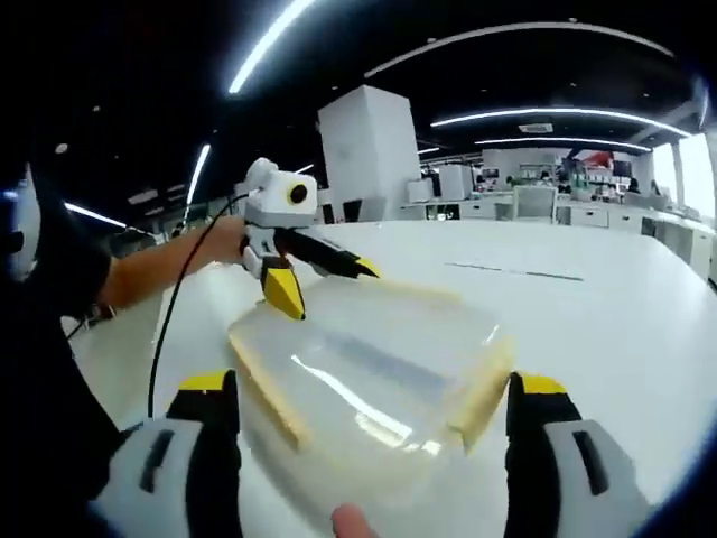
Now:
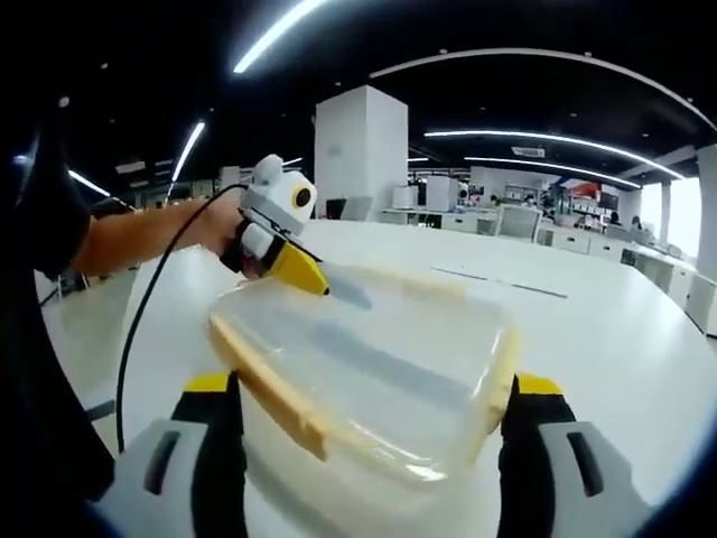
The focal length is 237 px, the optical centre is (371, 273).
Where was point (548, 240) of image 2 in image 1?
[567, 217]
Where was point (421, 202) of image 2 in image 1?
[437, 193]
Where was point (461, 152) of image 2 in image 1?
[470, 138]
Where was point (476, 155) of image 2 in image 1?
[485, 138]
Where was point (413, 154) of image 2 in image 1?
[423, 145]
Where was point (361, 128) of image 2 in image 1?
[366, 128]
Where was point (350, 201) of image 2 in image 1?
[365, 201]
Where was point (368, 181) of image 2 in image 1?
[380, 179]
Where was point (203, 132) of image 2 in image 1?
[210, 154]
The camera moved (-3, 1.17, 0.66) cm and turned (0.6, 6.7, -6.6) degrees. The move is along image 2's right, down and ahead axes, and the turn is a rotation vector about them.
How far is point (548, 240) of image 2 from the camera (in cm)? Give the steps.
In image 1: (567, 217)
Lens distortion: too large to triangulate
Estimated depth ≈ 181.5 cm
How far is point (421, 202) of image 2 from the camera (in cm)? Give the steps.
In image 1: (437, 193)
Lens distortion: small
With the camera's turn undone = (437, 193) rotated by (-0.6, -6.7, 6.6) degrees = (416, 204)
Shift in x = 416 − 421 = -5 px, too small to triangulate
Estimated depth ≈ 285.7 cm
